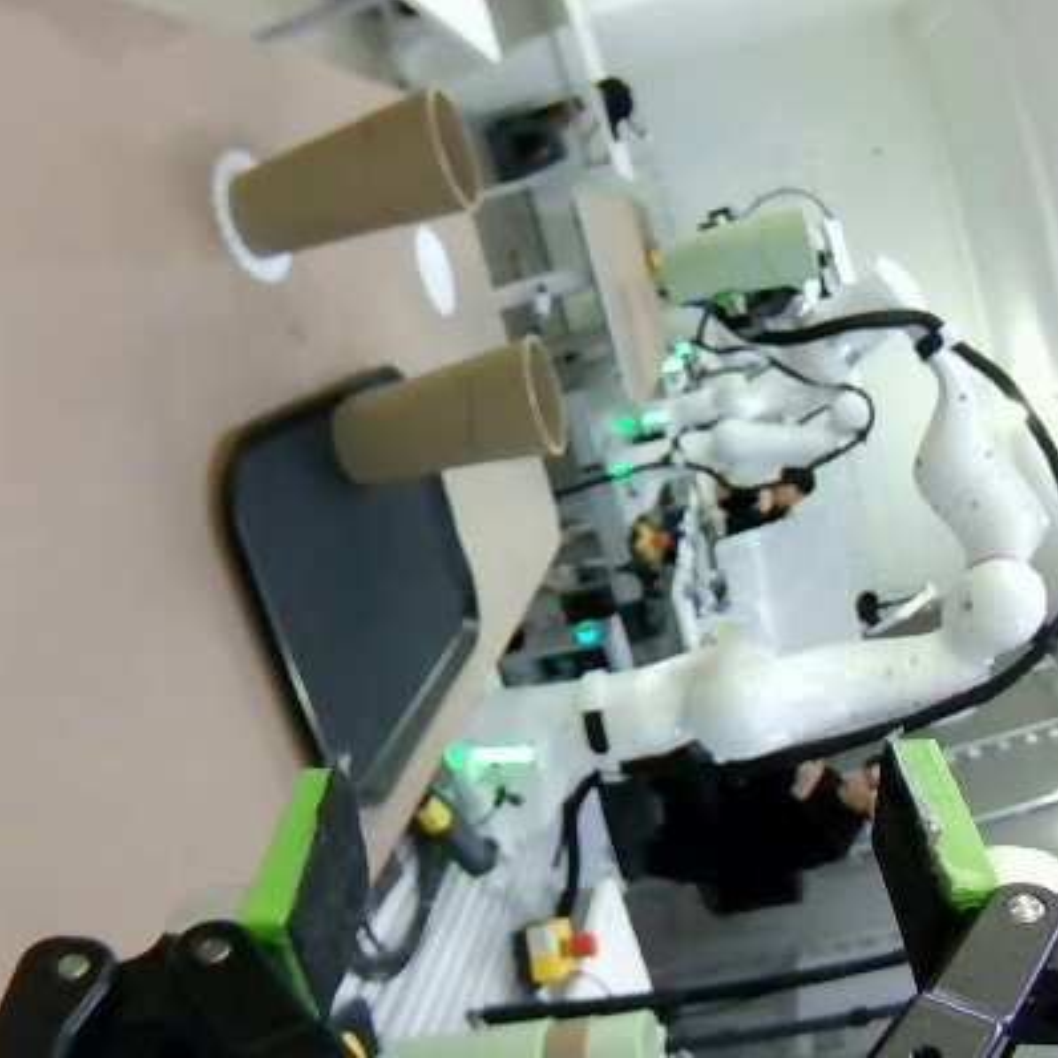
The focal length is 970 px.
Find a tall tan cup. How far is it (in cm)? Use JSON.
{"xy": [402, 166], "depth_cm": 59.0}
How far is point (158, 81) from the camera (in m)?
0.571
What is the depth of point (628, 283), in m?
2.792
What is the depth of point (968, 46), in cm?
396.2
